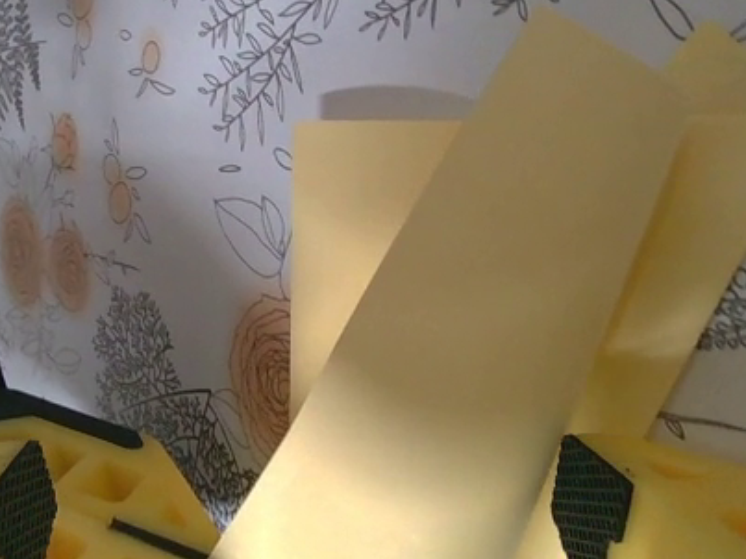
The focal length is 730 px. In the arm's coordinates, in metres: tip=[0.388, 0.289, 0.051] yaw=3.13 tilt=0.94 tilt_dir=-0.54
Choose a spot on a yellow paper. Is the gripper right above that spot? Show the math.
Yellow paper: pixel (378, 528)
Going straight down, the gripper lands at: (364, 450)
Gap right in the image ~ 0.000 m
Gap up in the image ~ -0.012 m
Image right, in the arm's axes = (cos(yaw), sin(yaw)) = (cos(3.13), sin(3.13)) = (-1.000, 0.012)
Image up, in the arm's axes = (-sin(yaw), cos(yaw)) = (-0.012, -1.000)
Move = gap right * image right + gap up * image up = 0.000 * (-1.000, 0.012) + (-0.012) * (-0.012, -1.000) = (0.000, 0.012) m
Target = tip + move = (0.388, 0.289) + (0.000, 0.012) = (0.388, 0.301) m
Distance to move = sqrt(0.000**2 + 0.012**2) = 0.012 m
Lined up (within 0.02 m)? 0.012 < 0.02, so yes
